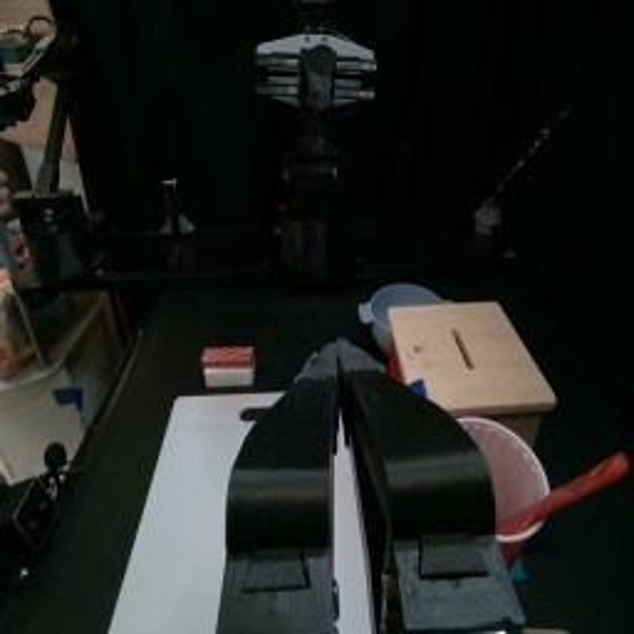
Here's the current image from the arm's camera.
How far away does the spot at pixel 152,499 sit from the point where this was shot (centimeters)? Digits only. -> 44.6
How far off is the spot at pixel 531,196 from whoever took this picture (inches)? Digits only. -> 30.7
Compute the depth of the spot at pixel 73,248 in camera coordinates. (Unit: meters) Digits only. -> 0.735
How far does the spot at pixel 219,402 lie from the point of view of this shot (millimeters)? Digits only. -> 553
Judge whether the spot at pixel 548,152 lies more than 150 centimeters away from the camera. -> No
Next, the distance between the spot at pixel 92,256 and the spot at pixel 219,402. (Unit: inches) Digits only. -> 16.9
